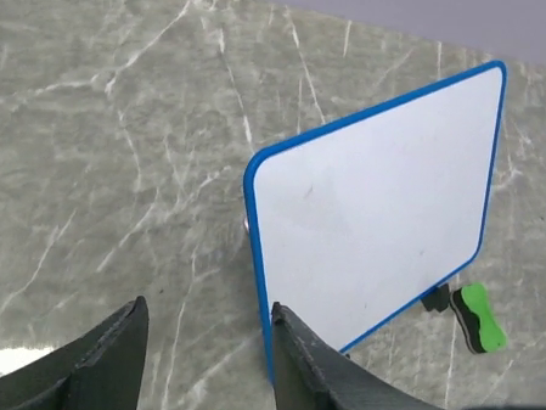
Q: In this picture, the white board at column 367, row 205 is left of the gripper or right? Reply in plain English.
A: For the white board at column 367, row 205, it's right.
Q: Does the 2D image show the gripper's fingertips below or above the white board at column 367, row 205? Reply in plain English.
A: In the 2D image, the gripper's fingertips are below the white board at column 367, row 205.
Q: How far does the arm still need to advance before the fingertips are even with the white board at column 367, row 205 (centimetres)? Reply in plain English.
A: I'd say 18.7cm.
